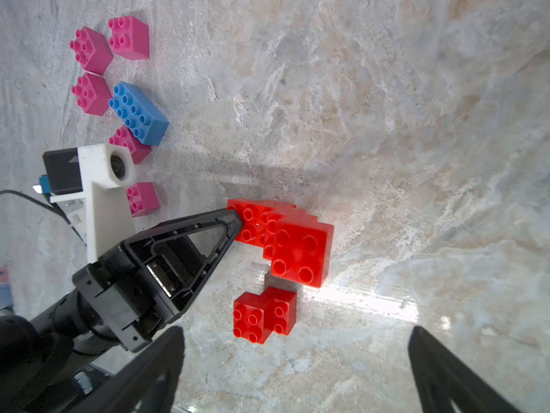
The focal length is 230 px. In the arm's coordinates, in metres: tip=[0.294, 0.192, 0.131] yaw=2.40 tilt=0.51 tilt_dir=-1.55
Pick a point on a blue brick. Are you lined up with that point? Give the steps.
Blue brick: at (132, 106)
Where the gripper would land: (350, 254)
Error right in the image ≈ -0.228 m
Error up in the image ≈ 0.132 m
Image right, in the arm's axes = (cos(yaw), sin(yaw)) = (cos(2.40), sin(2.40)) = (-0.737, 0.675)
Image up, in the arm's axes = (-sin(yaw), cos(yaw)) = (-0.675, -0.737)
Move = error right * image right + error up * image up = -0.228 * (-0.737, 0.675) + 0.132 * (-0.675, -0.737) = (0.079, -0.251) m
Goal = tip + move = (0.294, 0.192) + (0.079, -0.251) = (0.373, -0.059) m
Distance to move = sqrt(0.079^2 + (-0.251)^2) = 0.263 m
Lined up (within 0.02 m)? 0.263 >= 0.02, so no
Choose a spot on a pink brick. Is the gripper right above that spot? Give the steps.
Pink brick: at (130, 39)
Where the gripper would land: (350, 254)
Error right in the image ≈ -0.228 m
Error up in the image ≈ 0.197 m
Image right, in the arm's axes = (cos(yaw), sin(yaw)) = (cos(2.40), sin(2.40)) = (-0.737, 0.675)
Image up, in the arm's axes = (-sin(yaw), cos(yaw)) = (-0.675, -0.737)
Move = error right * image right + error up * image up = -0.228 * (-0.737, 0.675) + 0.197 * (-0.675, -0.737) = (0.035, -0.299) m
Goal = tip + move = (0.294, 0.192) + (0.035, -0.299) = (0.329, -0.107) m
Distance to move = sqrt(0.035^2 + (-0.299)^2) = 0.301 m
Lined up (within 0.02 m)? 0.301 >= 0.02, so no
